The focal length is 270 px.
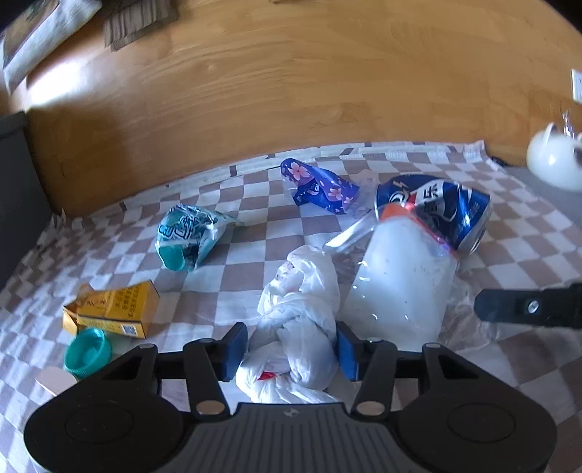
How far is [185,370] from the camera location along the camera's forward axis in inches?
3.07

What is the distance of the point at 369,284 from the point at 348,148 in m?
0.331

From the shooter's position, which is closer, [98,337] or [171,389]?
[171,389]

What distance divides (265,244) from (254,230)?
3.5 centimetres

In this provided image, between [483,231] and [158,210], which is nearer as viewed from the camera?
[483,231]

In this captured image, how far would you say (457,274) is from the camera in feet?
0.646

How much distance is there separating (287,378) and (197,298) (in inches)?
5.34

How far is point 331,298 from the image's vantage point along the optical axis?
0.144m

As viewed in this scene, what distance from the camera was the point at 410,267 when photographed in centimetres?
15.9

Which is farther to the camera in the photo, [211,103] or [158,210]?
[158,210]

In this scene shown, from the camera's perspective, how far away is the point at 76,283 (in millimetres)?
290

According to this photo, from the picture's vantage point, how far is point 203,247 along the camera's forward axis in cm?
25.6

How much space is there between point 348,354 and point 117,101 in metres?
0.534

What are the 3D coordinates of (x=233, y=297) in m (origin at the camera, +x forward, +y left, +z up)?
(0.222, 0.048, -0.026)

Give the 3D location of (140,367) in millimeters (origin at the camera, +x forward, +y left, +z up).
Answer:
(75, 49, -34)

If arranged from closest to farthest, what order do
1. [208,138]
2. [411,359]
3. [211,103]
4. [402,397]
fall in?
[411,359], [402,397], [211,103], [208,138]

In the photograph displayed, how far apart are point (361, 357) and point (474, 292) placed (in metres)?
0.140

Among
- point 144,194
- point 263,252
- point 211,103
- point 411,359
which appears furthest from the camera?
point 144,194

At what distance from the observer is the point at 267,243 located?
0.278 m

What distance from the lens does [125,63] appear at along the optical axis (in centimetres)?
30.8

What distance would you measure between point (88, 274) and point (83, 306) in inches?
6.23

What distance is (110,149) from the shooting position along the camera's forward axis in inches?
15.98

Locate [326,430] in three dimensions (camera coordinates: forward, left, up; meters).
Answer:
(0.053, -0.008, -0.037)
